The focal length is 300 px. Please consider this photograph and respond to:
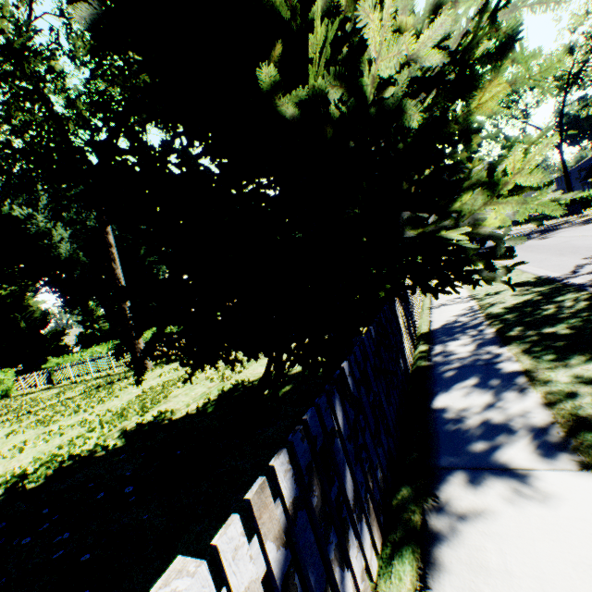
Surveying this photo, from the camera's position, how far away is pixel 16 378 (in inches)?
981

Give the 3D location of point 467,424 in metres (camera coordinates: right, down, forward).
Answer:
(1.81, 1.35, 3.12)

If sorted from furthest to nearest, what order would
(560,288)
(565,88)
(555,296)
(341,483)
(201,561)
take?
(565,88) > (560,288) > (555,296) > (341,483) > (201,561)

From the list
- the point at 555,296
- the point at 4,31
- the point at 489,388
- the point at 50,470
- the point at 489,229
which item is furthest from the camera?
the point at 4,31

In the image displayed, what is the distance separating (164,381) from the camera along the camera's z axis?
34.9 ft

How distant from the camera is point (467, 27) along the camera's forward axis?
2.92 m

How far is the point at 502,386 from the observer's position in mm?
3633

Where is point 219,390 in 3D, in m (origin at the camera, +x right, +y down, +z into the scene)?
(-1.94, 2.41, 7.52)

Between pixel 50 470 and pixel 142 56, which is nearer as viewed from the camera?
pixel 142 56

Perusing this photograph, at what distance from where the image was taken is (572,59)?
32.8 metres

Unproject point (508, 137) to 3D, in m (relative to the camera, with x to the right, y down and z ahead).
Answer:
(2.91, -2.18, 4.06)

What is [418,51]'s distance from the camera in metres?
2.36

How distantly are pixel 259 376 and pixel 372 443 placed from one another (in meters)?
5.62

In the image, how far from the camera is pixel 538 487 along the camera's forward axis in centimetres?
216

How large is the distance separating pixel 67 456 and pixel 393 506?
22.7ft

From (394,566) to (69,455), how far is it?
22.2 ft

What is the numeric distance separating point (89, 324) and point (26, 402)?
42.8 meters

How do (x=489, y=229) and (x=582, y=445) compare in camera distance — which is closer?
(x=582, y=445)

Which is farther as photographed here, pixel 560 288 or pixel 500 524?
pixel 560 288

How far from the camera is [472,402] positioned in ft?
11.4

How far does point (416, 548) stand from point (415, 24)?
15.0ft

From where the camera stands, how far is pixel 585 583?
155 centimetres

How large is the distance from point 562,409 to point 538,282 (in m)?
6.85
